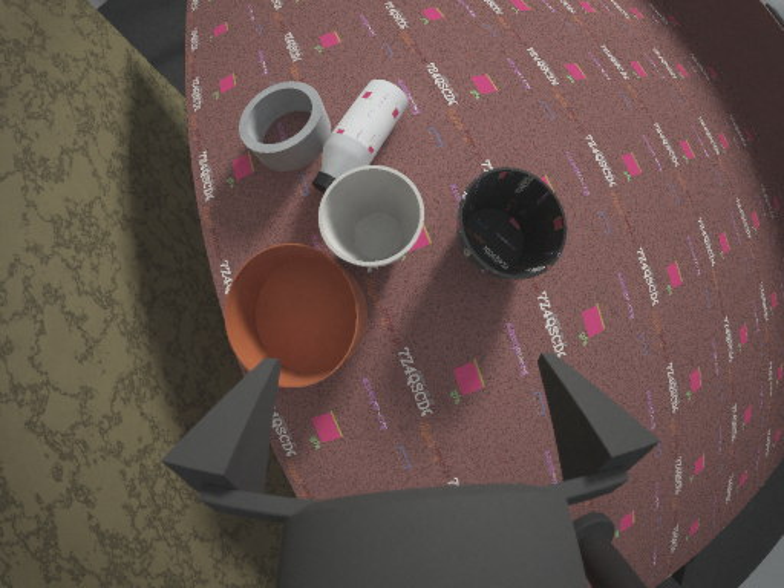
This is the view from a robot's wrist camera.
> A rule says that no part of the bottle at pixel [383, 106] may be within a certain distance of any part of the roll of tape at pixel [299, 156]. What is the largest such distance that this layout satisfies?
about 13 millimeters
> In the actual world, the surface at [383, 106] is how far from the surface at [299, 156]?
about 104 millimeters
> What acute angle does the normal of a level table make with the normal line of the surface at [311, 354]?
about 0°
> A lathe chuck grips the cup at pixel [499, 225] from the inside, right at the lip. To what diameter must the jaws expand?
about 93 millimeters
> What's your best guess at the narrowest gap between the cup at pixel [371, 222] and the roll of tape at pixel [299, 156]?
about 81 millimeters
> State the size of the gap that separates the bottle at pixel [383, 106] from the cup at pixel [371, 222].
about 21 millimeters
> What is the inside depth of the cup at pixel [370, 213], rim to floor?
about 75 millimeters
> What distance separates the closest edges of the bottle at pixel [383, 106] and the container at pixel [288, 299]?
about 61 millimeters
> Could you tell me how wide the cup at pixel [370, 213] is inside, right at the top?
about 79 millimeters
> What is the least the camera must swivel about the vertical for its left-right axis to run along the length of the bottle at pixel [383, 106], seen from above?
about 61°
